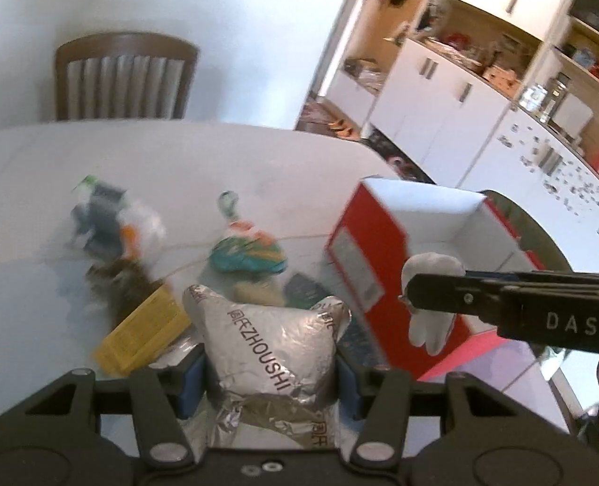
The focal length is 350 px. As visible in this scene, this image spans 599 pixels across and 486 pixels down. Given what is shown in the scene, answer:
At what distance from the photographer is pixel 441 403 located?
0.086 metres

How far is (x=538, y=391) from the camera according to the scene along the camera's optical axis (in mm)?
399

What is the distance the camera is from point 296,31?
46.63 inches

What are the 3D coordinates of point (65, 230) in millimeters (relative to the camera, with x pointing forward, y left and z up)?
(323, 255, 18)

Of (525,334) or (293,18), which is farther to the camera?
(293,18)

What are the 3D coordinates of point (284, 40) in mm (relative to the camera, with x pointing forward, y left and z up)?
(1196, 45, 785)

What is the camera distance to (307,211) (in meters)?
0.495

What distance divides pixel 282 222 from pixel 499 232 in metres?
0.348

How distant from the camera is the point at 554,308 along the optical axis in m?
0.098

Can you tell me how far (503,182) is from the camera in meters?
1.858

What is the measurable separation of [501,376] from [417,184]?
0.284 m

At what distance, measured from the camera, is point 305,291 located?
385mm

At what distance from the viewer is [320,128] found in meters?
2.748

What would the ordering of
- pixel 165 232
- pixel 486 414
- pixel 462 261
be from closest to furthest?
pixel 486 414, pixel 165 232, pixel 462 261

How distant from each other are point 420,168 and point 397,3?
1.619 m

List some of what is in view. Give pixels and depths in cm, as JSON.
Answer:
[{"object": "silver foil snack bag", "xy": [269, 349], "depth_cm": 13.1}, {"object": "red box", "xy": [371, 260], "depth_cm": 37.8}, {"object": "yellow carton", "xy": [140, 333], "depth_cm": 23.9}]

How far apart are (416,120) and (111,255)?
2.465 meters

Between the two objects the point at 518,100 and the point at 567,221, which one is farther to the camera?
the point at 518,100
